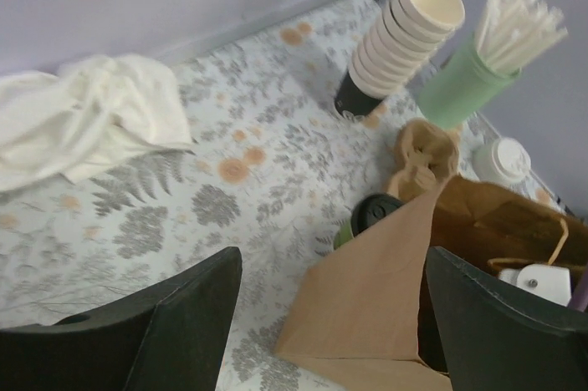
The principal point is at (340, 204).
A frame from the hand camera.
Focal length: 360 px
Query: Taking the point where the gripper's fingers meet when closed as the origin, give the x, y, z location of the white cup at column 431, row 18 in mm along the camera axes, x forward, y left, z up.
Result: (259, -106, 231)
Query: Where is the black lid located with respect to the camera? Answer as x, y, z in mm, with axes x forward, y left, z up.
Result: (430, -46, -1)
